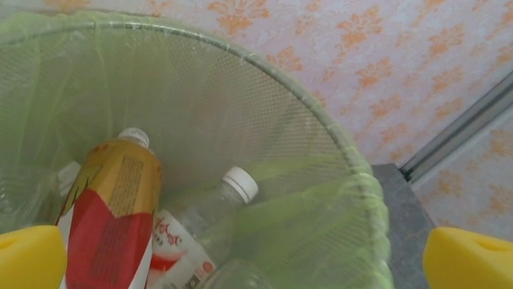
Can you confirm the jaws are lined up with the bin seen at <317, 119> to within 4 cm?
nope
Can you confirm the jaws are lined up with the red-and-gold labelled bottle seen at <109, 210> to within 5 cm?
nope
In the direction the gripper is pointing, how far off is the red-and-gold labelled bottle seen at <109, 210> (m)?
0.112 m
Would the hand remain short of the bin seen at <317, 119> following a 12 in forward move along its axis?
nope
